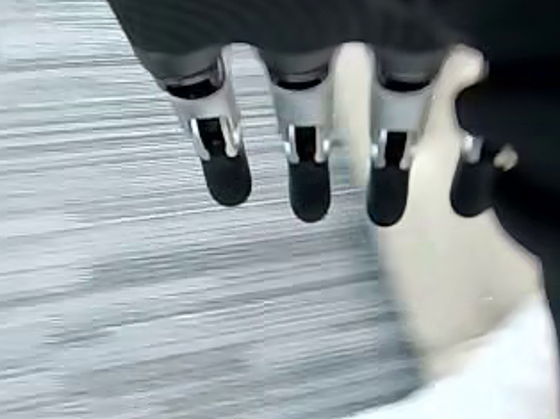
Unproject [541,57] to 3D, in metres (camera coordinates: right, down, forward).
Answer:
(0.025, -0.015, 0.053)

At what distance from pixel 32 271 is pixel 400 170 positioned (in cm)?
53.6

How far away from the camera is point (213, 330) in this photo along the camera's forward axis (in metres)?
0.612

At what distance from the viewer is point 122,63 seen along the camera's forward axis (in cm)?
72.7

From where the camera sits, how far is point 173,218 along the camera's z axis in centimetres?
65.9

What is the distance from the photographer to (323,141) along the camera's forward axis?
0.573 feet

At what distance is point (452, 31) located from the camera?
0.203 feet

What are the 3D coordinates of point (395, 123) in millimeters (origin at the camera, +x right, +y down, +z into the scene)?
(30, -23, 150)

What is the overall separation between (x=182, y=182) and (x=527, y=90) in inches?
25.06

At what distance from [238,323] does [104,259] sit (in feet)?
0.495

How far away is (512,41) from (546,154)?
0.011 m

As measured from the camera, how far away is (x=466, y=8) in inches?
2.30

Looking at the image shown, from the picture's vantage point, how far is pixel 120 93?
2.336ft

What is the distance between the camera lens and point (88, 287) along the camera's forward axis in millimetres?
617

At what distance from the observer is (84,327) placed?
1.970 ft

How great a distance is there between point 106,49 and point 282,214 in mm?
274

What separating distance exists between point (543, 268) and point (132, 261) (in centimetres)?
60.8

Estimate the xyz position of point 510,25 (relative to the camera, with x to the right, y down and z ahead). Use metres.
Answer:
(0.022, -0.018, 0.055)
